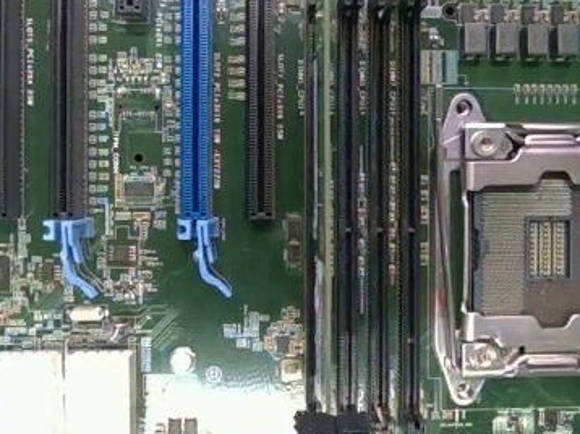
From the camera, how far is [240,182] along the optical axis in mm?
211

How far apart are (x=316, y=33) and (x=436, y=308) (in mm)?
99

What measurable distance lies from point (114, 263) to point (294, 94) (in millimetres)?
81

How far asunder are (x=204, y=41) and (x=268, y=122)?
3.3 centimetres

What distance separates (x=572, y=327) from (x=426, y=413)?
0.185 feet

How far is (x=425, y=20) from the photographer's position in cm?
21.1

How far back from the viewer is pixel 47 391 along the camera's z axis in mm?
204

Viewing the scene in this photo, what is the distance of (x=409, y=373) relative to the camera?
0.212m

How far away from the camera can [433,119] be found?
0.692 feet

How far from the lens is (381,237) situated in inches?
8.31

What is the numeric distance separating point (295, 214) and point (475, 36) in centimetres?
8.4

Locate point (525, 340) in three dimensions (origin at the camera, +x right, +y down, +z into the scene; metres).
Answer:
(0.078, 0.041, 0.210)

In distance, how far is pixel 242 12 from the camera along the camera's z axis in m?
0.209

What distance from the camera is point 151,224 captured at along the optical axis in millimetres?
211

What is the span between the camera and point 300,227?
0.212 metres

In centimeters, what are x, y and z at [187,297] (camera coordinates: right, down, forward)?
(-3.4, 2.6, 21.2)

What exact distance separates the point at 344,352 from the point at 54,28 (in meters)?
0.141

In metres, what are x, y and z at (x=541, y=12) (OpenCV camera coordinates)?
(0.085, -0.070, 0.211)
